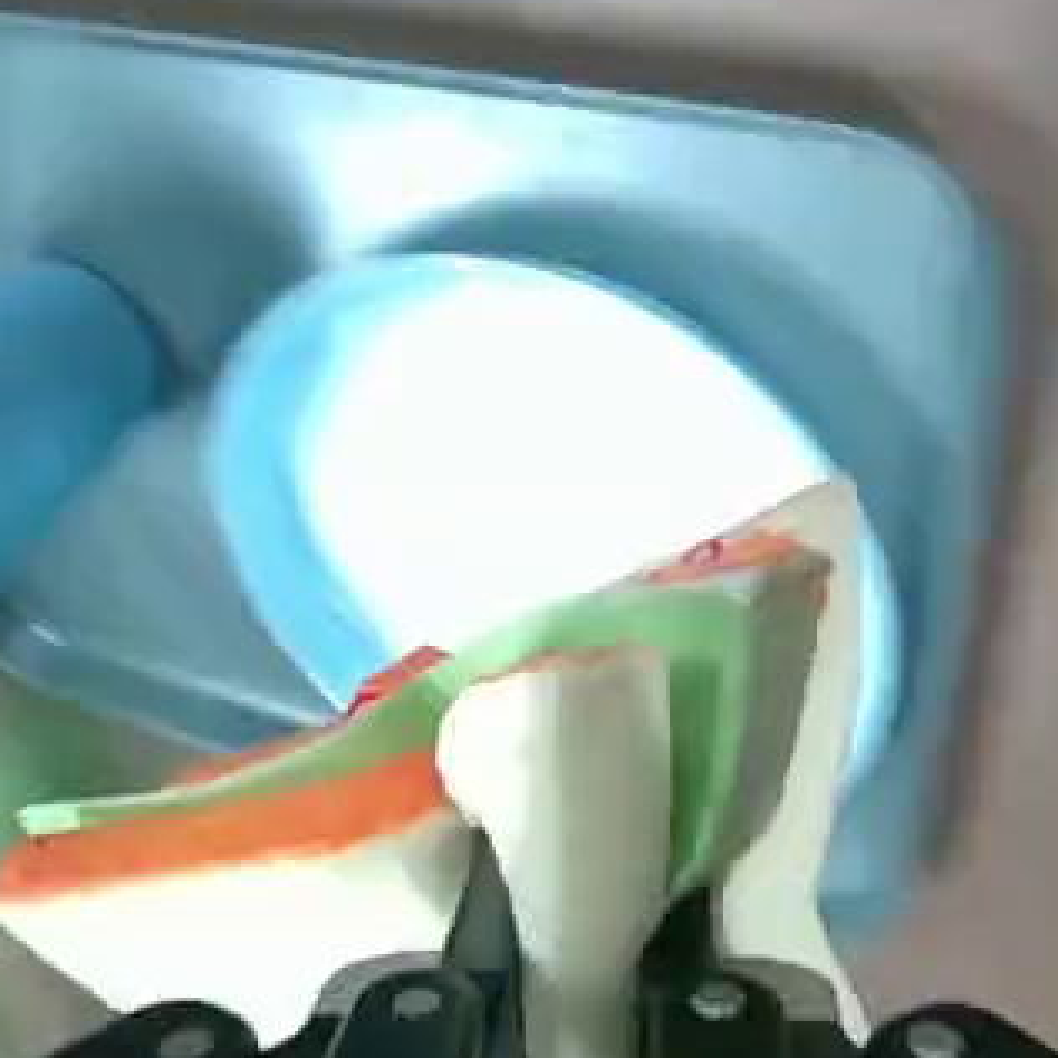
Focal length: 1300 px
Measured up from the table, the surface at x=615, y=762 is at 167 mm.
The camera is 248 mm above the table.
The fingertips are 158 mm off the table.
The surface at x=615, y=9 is 0 mm above the table.
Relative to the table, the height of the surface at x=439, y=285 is 17 mm.
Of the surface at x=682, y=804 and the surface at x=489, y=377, the surface at x=682, y=804 is higher.
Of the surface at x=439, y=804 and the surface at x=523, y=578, the surface at x=439, y=804 is higher.
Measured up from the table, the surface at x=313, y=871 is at 177 mm.
